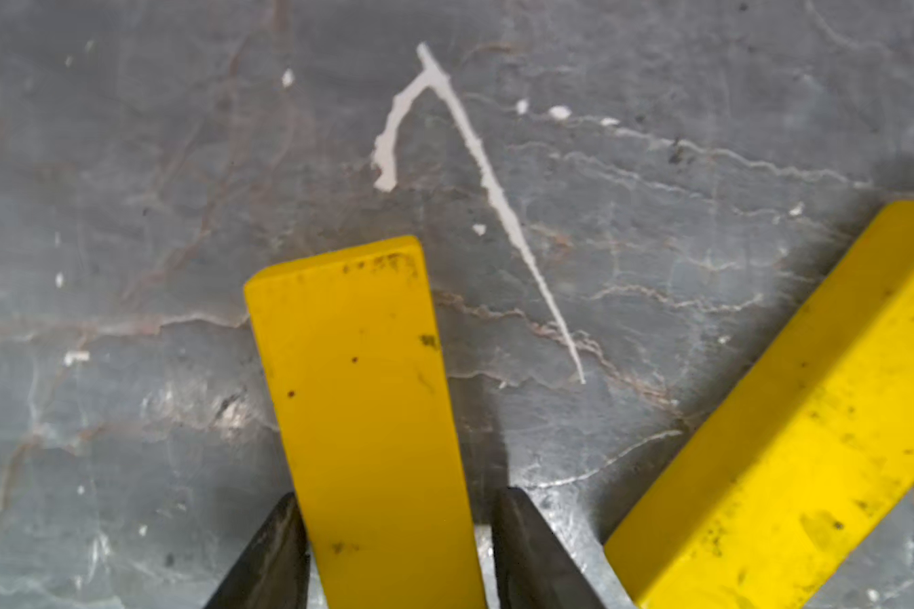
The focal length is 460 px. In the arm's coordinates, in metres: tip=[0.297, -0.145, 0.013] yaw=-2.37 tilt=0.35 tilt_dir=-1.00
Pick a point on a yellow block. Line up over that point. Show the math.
Yellow block: pixel (906, 341)
Spot straight below the gripper: (400, 525)
Gap right in the image ≈ 0.089 m
Gap up in the image ≈ 0.039 m
Image right, in the arm's axes = (cos(yaw), sin(yaw)) = (cos(-2.37), sin(-2.37)) = (-0.717, -0.697)
Image up, in the arm's axes = (-sin(yaw), cos(yaw)) = (0.697, -0.717)
Move = gap right × image right + gap up × image up = 0.089 × (-0.717, -0.697) + 0.039 × (0.697, -0.717) = (-0.037, -0.090) m
Goal = tip + move = (0.297, -0.145) + (-0.037, -0.090) = (0.260, -0.235) m
Distance to move = √((-0.037)² + (-0.090)²) = 0.097 m
Lined up before moving (within 0.02 m)? 0.097 ≥ 0.02, so no
